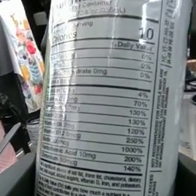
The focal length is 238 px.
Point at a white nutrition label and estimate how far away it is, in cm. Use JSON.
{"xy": [105, 142], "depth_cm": 6.7}
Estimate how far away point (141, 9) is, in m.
0.066
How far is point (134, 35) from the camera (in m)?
0.066
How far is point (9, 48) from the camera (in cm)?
114.5
